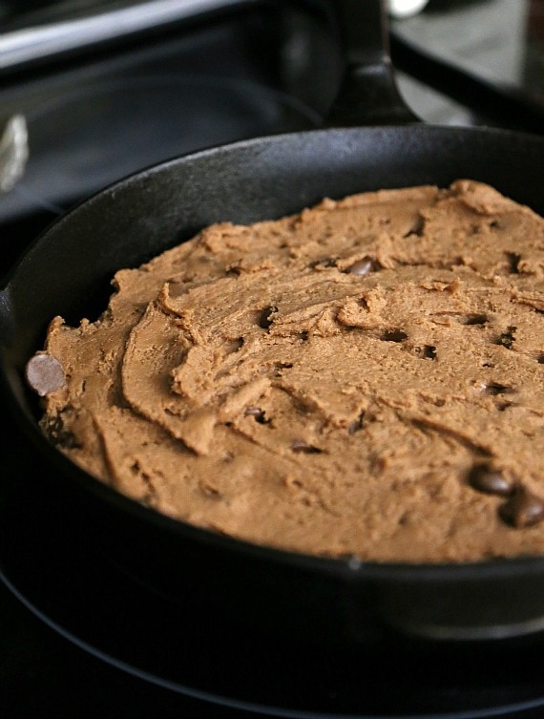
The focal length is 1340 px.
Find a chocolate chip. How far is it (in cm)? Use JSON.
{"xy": [491, 480], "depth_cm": 29.9}
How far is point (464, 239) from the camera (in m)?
0.395
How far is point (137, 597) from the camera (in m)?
0.313
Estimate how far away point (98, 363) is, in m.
0.348
